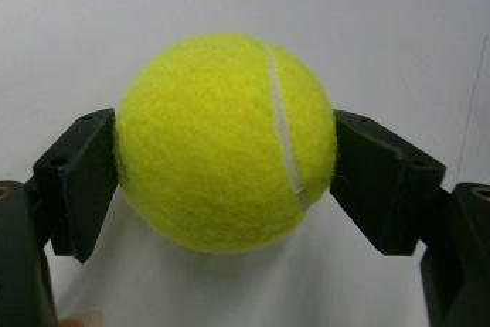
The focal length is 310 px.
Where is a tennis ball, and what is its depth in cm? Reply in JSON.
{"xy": [224, 149], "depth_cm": 7.4}
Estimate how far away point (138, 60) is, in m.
0.15
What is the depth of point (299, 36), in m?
0.18
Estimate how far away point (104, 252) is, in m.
0.11
